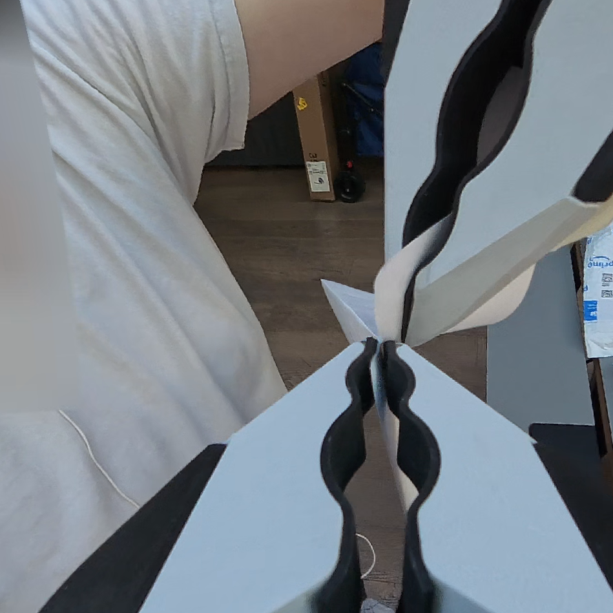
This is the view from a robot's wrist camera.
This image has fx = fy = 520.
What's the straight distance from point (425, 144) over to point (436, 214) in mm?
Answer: 18 mm.
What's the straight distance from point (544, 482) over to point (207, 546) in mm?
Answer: 54 mm.
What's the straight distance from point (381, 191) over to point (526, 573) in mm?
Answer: 2972 mm.
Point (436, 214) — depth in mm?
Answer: 135 mm.
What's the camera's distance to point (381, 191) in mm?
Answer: 2940 mm.
